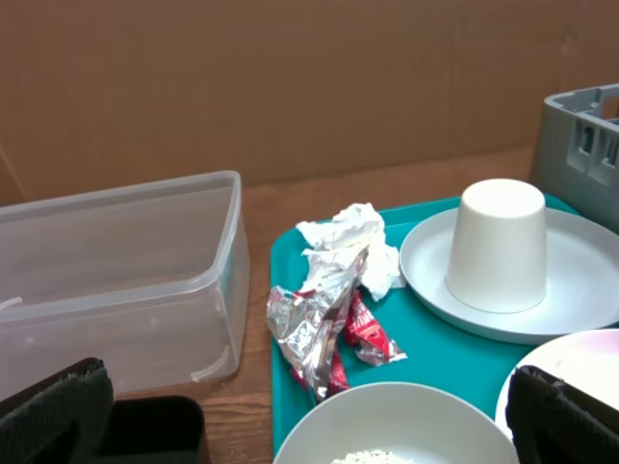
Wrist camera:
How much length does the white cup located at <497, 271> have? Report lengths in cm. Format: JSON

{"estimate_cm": 10.2}

